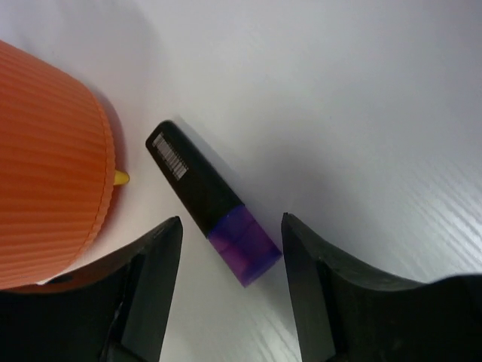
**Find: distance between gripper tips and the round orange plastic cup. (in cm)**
approximately 10 cm

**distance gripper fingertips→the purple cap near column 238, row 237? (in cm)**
approximately 1 cm

